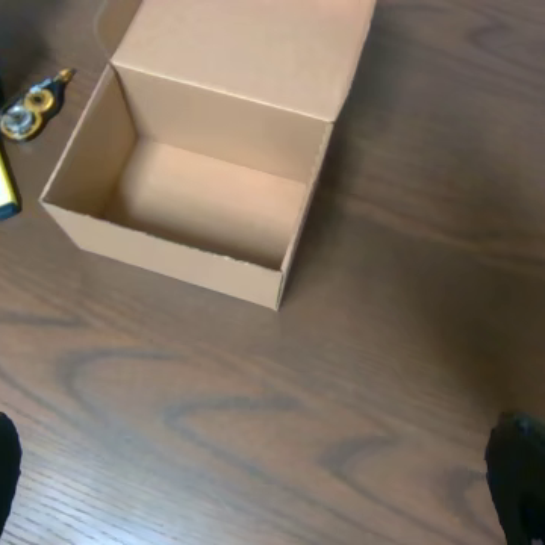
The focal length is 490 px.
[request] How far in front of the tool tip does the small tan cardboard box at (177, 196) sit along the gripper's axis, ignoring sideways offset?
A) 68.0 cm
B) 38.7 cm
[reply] B)
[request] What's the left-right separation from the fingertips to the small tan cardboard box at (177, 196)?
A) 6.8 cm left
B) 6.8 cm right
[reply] A)
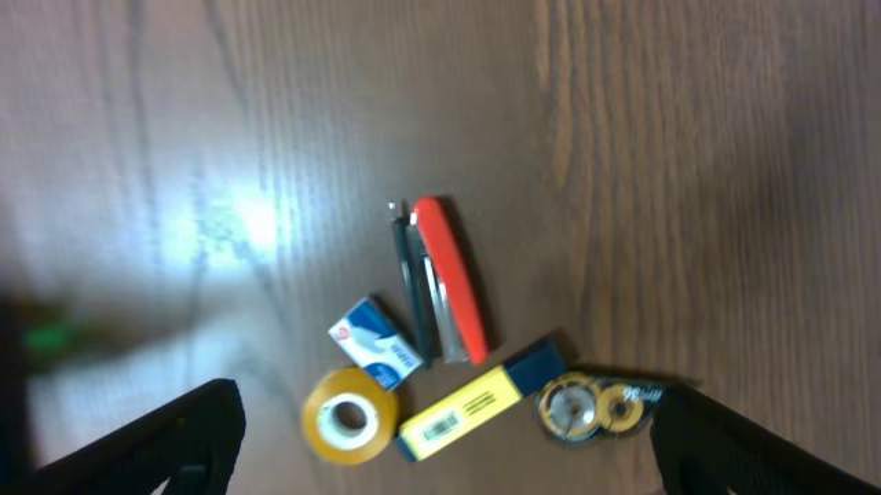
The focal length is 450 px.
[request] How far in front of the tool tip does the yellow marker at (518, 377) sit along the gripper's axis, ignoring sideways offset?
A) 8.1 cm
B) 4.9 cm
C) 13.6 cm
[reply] C)
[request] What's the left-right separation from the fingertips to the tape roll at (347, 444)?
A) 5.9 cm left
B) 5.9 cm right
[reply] A)
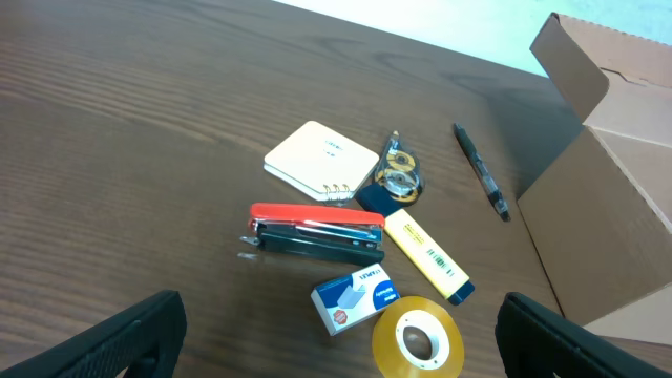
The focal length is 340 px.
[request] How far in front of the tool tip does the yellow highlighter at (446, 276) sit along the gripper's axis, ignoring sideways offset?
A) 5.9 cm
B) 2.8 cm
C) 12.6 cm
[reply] C)
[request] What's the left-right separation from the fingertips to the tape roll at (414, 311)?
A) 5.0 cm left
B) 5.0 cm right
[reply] B)
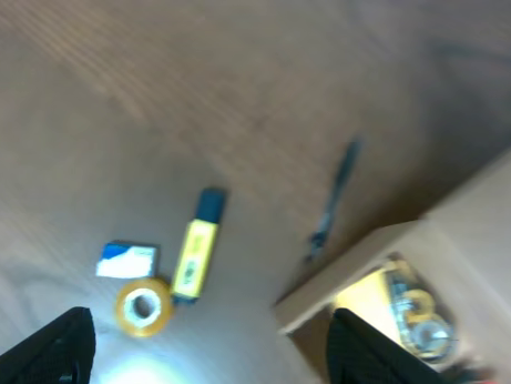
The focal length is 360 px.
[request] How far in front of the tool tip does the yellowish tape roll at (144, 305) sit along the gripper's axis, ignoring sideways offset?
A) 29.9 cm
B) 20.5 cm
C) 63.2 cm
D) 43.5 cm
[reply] B)
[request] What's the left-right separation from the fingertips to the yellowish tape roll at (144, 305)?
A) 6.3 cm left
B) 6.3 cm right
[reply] A)
